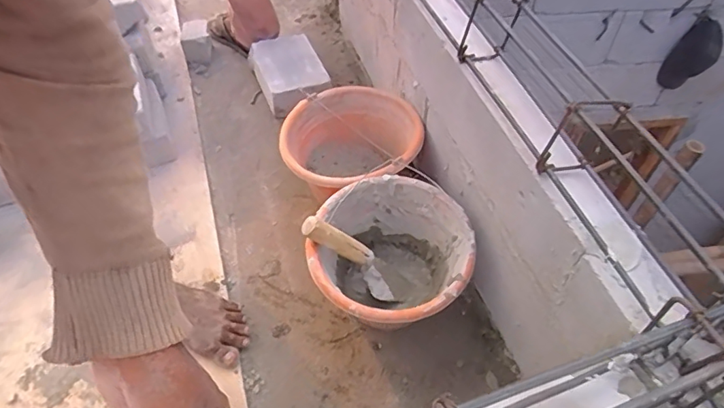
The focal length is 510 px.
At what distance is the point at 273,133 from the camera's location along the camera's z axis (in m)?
1.15

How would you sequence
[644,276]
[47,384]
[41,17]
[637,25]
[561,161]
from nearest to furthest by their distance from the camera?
[41,17], [644,276], [561,161], [47,384], [637,25]

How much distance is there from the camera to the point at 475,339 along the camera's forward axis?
0.83 meters

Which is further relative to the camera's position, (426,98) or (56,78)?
(426,98)

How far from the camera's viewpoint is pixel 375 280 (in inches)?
34.00

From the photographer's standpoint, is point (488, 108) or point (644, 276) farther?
point (488, 108)

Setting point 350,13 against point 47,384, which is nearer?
point 47,384

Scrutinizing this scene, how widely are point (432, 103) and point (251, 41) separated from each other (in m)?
0.55

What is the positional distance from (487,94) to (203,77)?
81.5 centimetres

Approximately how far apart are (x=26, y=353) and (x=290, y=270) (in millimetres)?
431

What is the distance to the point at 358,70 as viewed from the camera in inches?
50.09

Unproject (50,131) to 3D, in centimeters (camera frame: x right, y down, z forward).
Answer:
(-18.7, -4.3, 32.1)

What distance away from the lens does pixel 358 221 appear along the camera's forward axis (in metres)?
0.89

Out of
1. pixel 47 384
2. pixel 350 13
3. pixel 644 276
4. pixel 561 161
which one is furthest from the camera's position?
pixel 350 13

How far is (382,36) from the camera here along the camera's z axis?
3.452 feet

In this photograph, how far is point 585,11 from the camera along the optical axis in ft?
4.86

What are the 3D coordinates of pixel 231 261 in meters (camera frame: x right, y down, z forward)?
(-0.238, 0.106, 0.952)

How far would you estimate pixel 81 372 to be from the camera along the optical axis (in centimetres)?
82.8

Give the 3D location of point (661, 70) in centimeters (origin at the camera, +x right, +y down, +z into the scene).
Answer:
(97.8, -43.6, 161.6)

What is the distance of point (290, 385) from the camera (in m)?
0.82

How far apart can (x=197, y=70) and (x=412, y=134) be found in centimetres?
62.3

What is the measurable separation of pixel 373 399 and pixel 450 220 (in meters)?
0.30

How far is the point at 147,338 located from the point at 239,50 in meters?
1.07
